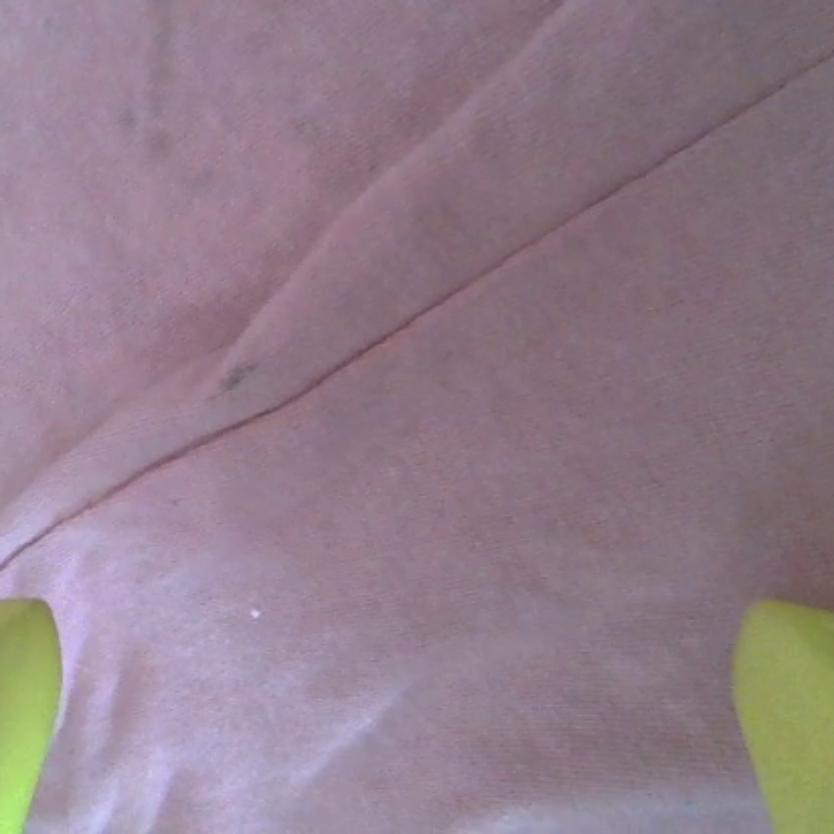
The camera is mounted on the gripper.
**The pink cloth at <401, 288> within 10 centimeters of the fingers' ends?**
yes

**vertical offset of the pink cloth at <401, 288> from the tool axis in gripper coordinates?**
up 3.2 centimeters

